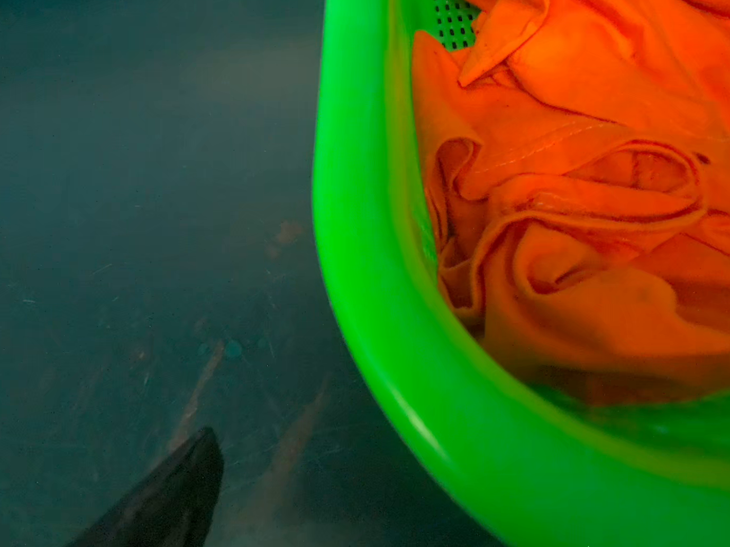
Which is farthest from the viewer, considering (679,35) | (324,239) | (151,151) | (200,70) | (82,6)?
(82,6)

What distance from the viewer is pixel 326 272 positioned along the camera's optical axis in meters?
0.087

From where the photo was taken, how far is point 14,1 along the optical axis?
0.315m

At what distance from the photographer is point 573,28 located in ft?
0.557

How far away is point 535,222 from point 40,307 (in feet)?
0.783

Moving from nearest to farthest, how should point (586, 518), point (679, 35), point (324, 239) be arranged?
point (586, 518), point (324, 239), point (679, 35)

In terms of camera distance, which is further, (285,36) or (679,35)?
(285,36)

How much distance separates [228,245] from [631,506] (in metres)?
0.180

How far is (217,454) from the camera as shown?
4.00 inches

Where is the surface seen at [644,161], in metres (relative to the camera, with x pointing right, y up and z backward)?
(0.125, 0.047, -0.150)

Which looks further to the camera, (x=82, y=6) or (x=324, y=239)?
(x=82, y=6)

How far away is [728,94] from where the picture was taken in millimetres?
161

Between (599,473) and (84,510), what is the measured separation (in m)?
0.181

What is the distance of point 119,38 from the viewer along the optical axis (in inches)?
10.82

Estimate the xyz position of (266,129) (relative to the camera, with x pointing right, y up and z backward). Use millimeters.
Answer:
(-61, 84, -218)

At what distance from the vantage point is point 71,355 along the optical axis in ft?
0.579

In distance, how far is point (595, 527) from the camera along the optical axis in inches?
2.58

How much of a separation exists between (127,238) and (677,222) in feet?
0.861

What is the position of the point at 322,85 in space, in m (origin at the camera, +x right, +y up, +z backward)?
(-0.013, 0.055, -0.107)

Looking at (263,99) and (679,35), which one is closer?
(679,35)

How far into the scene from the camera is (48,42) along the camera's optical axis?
11.17 inches

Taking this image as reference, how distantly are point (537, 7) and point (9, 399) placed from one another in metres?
0.305
